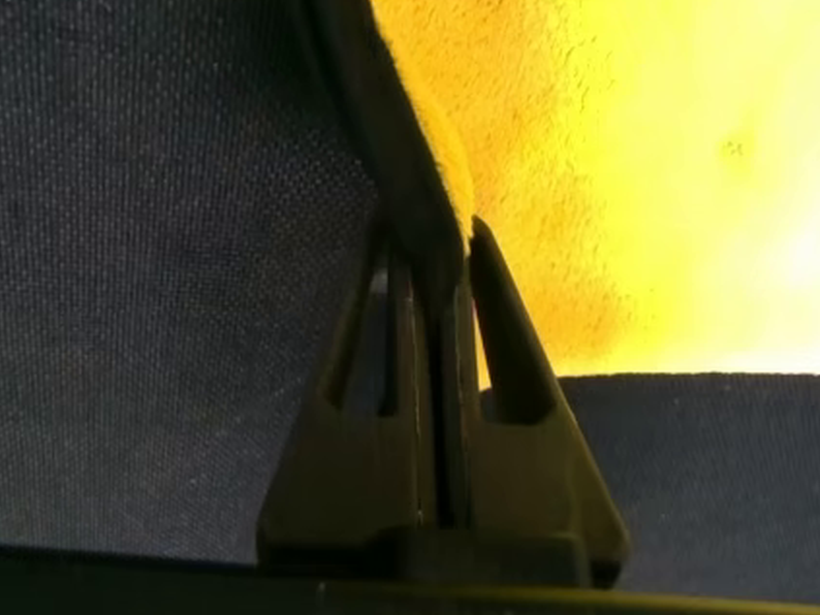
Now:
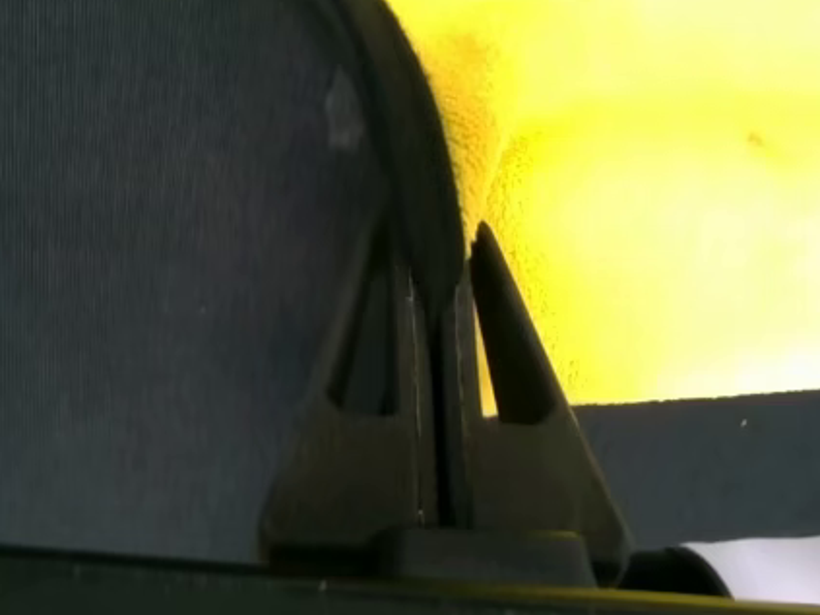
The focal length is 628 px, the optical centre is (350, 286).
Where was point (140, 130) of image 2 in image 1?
[90, 280]
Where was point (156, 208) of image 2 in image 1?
[120, 374]
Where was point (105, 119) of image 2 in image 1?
[34, 267]
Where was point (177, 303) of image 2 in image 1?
[157, 477]
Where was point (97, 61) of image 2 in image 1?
[13, 188]
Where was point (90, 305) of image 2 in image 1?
[38, 486]
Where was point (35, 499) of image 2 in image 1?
out of view
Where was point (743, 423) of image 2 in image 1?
out of view
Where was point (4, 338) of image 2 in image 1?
out of view
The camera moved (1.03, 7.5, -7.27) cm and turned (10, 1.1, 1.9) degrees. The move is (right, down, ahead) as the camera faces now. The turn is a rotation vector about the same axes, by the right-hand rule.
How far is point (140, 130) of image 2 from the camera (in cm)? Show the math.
Match in image 1: (90, 280)
Lens distortion: small
Corrected for the turn = (90, 280) rotated by (-10, -1.1, -1.9) degrees = (73, 400)
Parallax in y = 400 - 130 = 270 px
Pixels from centre = 400 - 286 = 114 px
Depth = (focal length * move down - pixels from centre * move ahead) / parallax = (628 * 7.5 - 114 * (-7.27)) / 270 = (4710 - (-828.78)) / 270 = 5538.78 / 270 = 20.5 cm
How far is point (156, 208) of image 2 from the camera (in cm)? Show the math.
Match in image 1: (120, 374)
Lens distortion: small
Corrected for the turn = (120, 374) rotated by (-10, -1.1, -1.9) degrees = (101, 499)
Parallax in y = 499 - 208 = 291 px
Pixels from centre = 499 - 286 = 213 px
Depth = (focal length * move down - pixels from centre * move ahead) / parallax = (628 * 7.5 - 213 * (-7.27)) / 291 = (4710 - (-1548.51)) / 291 = 6258.51 / 291 = 21.5 cm
